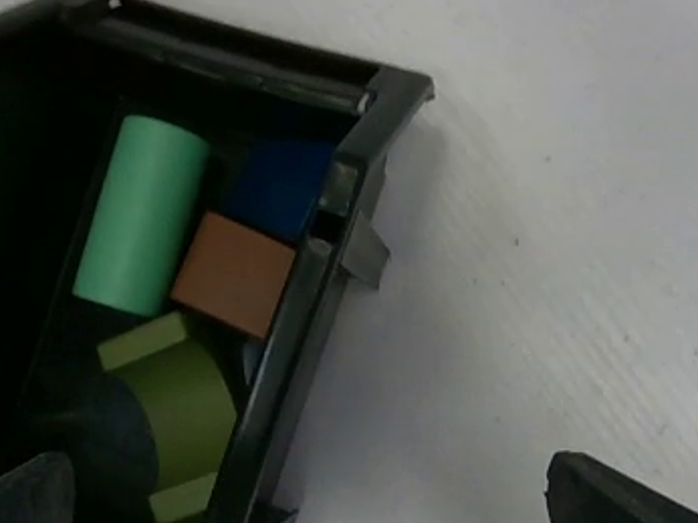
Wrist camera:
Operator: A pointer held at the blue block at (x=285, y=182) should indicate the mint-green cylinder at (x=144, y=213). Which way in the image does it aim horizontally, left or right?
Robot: left
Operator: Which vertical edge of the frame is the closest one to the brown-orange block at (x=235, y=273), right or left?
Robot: left
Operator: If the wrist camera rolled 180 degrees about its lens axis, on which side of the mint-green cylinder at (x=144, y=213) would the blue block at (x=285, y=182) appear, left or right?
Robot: left
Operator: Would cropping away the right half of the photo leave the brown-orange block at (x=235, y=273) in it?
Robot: yes
